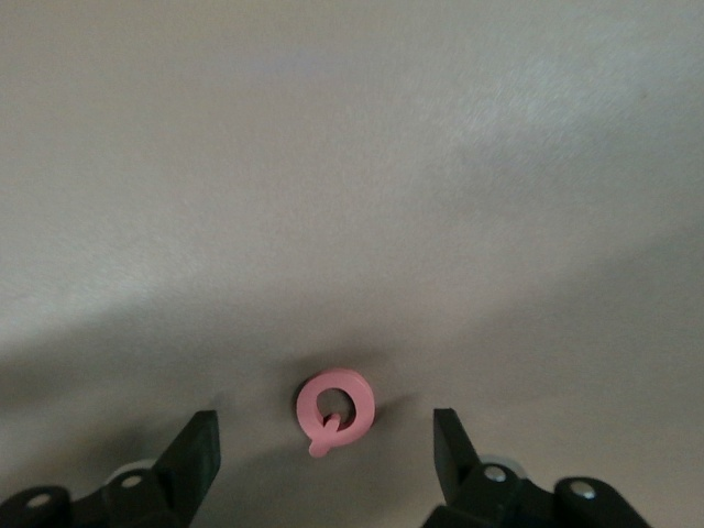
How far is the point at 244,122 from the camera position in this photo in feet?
0.585

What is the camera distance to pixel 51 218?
185mm

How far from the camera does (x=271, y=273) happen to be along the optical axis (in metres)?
0.183

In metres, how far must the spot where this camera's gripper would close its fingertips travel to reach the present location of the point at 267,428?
0.040

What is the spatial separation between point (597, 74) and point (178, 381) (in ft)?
0.723

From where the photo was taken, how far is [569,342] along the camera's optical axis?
7.11 inches

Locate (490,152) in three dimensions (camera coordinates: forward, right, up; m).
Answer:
(0.176, 0.056, 0.047)

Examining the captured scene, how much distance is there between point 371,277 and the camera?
0.596ft

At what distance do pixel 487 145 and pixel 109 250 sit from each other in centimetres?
16.8

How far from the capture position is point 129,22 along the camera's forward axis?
17.7 centimetres

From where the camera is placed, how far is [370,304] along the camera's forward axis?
183mm

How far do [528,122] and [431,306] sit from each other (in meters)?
0.086

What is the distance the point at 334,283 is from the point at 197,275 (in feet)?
0.197

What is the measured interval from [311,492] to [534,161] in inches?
6.84

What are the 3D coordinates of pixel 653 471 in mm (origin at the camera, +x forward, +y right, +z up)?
(184, 131, -90)

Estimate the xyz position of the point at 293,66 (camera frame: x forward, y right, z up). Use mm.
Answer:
(176, -25, 83)

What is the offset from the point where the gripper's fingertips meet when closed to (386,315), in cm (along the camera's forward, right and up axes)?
(1.9, 2.5, 3.9)

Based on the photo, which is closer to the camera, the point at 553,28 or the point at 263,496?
the point at 553,28

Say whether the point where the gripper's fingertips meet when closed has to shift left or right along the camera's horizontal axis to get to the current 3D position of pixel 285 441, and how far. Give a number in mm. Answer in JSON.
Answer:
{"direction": "left", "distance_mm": 20}

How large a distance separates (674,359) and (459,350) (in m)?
0.092

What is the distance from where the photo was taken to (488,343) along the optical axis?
0.597 ft

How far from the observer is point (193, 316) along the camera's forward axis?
0.611 ft

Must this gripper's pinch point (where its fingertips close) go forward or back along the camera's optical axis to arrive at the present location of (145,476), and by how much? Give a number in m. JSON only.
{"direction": "back", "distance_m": 0.055}
